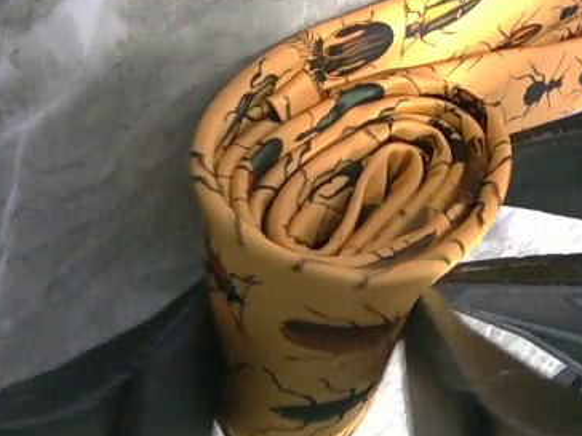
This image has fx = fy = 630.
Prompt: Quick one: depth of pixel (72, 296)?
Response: 13.6 centimetres

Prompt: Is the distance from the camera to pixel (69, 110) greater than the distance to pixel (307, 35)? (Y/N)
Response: N

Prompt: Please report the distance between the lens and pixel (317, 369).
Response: 11.5 centimetres

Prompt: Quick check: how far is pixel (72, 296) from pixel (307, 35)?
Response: 7.6 centimetres

